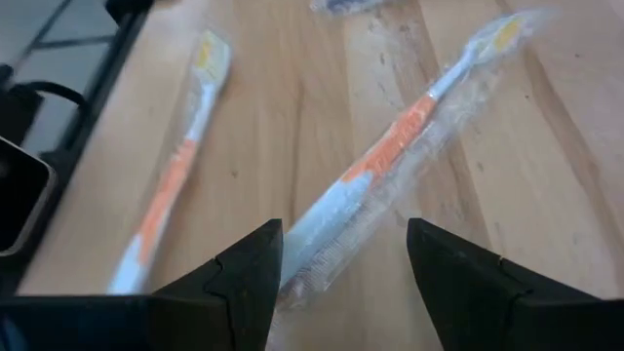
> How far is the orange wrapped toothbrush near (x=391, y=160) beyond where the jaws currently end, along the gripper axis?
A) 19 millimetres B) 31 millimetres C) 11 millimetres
B) 31 millimetres
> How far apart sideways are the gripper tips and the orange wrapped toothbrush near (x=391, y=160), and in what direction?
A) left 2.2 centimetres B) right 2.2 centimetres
B) right 2.2 centimetres
